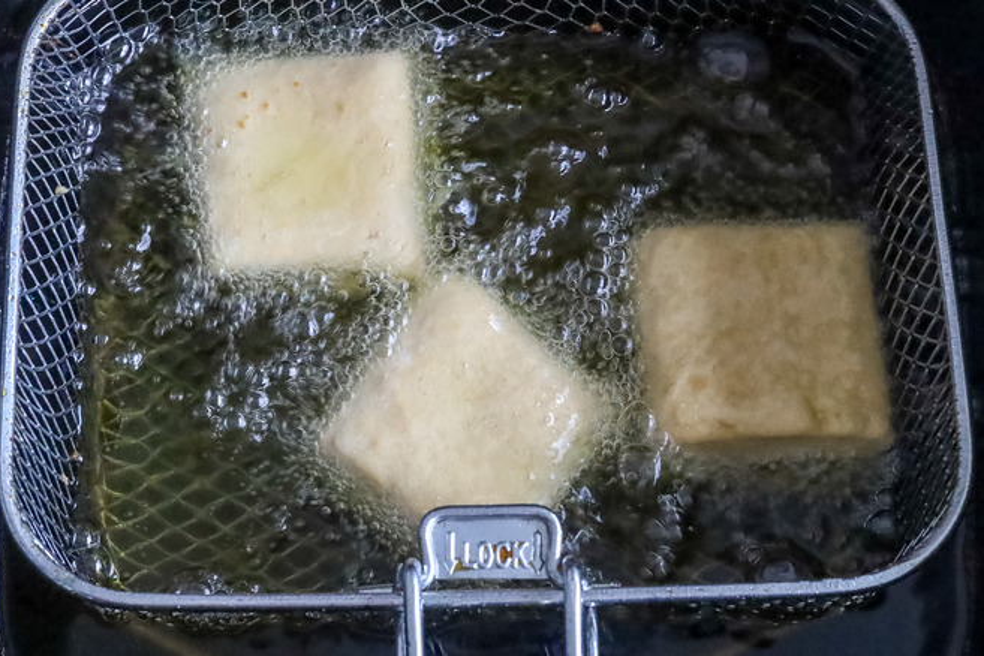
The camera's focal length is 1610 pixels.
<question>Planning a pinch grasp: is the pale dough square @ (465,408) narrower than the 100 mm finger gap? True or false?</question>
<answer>true</answer>
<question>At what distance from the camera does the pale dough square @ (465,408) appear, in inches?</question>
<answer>Somewhere near 15.2 in.</answer>
